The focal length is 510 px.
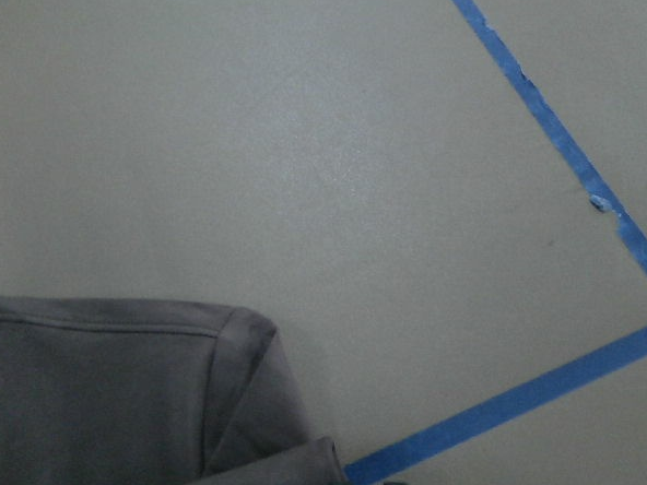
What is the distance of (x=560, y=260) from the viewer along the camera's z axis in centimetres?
22.1

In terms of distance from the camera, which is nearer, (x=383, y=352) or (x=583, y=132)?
(x=383, y=352)

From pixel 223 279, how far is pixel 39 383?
0.09 m

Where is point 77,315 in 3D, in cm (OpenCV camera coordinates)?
(-10.9, 3.2, 22.3)

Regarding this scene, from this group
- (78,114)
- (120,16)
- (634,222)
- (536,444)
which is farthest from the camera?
(120,16)

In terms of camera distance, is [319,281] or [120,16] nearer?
[319,281]

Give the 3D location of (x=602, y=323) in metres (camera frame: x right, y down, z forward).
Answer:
(0.116, 0.034, 0.210)

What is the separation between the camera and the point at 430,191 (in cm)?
23.7

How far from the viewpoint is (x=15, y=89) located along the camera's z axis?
0.27 meters

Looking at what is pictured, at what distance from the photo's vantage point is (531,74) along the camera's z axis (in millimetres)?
260

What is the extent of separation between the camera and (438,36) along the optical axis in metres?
0.27

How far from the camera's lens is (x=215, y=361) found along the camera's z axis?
0.682ft

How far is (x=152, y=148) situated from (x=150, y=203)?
32 mm

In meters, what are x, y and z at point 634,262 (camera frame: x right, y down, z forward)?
(0.135, 0.009, 0.219)

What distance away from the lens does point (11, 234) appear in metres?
0.24

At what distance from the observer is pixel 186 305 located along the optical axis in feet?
0.73

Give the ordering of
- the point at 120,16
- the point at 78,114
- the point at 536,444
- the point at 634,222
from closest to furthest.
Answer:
the point at 536,444 < the point at 634,222 < the point at 78,114 < the point at 120,16

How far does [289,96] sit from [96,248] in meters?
0.12

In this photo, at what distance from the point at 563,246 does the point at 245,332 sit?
144mm

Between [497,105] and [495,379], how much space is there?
135mm

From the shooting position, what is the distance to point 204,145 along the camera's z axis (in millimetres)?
253

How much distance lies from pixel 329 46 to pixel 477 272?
0.478 feet
